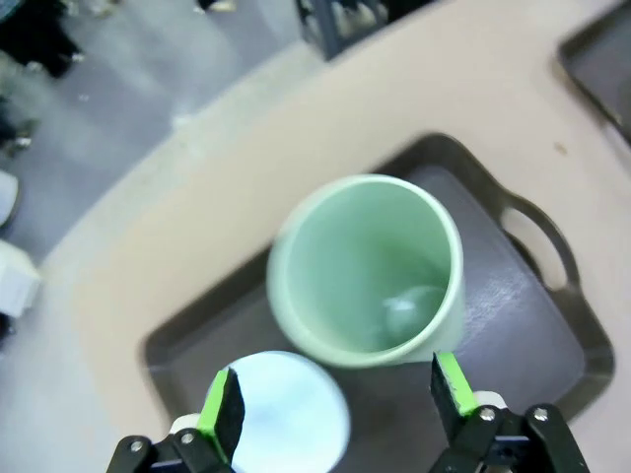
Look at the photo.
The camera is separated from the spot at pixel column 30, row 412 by 115 cm.
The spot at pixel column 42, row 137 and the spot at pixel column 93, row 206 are 81 cm apart.
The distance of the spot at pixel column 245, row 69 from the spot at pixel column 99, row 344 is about 144 cm.
